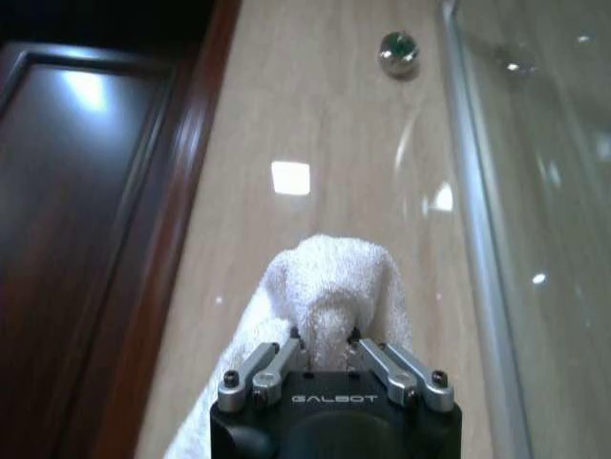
Tell me how far into the scene the spot at (29, 316) sits, measured from the camera. Answer in cm.
Answer: The camera is 60.6 cm from the spot at (29, 316).
Of the spot at (321, 273) and the spot at (502, 213), which is a longer way from the camera?
Answer: The spot at (502, 213) is further.
From the camera, how far is the spot at (344, 335)? Answer in cm.
Answer: Estimated at 17.0 cm.
Quick one: depth of the spot at (258, 100)? Answer in cm.
Answer: Depth: 66.8 cm.
Estimate the camera's range to the spot at (204, 189). Answer in cm.
Answer: 58.4 cm, roughly.
Checking: how far is the spot at (71, 181) from my camera right now? Answer in cm.
Answer: The camera is 72.3 cm from the spot at (71, 181).
Roughly how far is the spot at (71, 181) from the spot at (502, 213) in the actual scene? Answer in cm.
Answer: 91.9 cm
What's the as-the-crow-flies distance from the spot at (321, 273) to the spot at (344, 335)? Answer in cm.
Answer: Around 3.0 cm.
